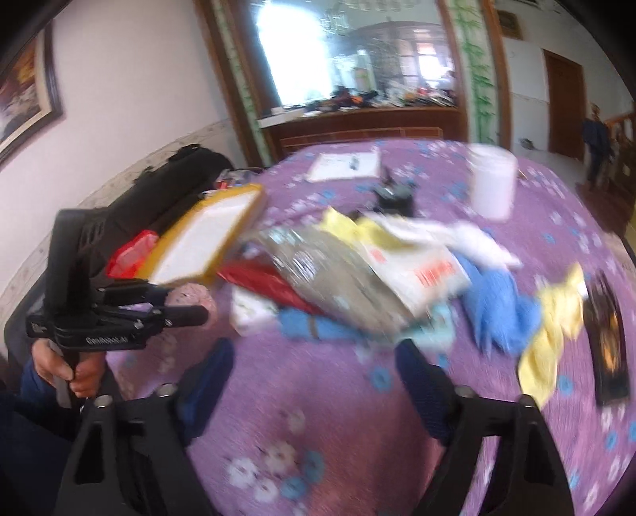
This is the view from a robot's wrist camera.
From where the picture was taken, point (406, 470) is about 12.4 cm away.
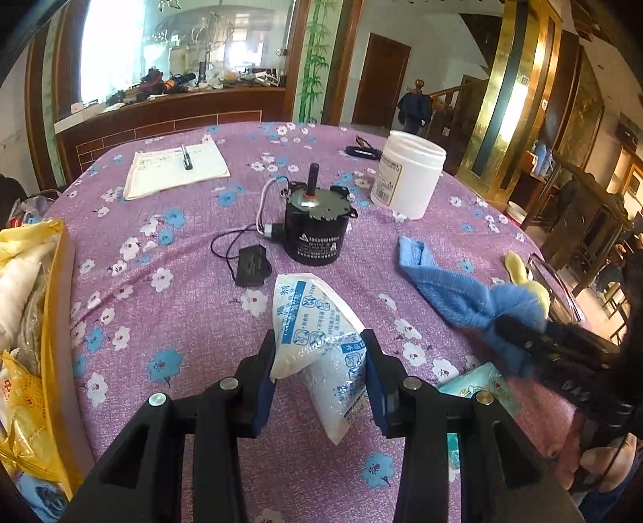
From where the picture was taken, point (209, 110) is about 83.7 cm away.
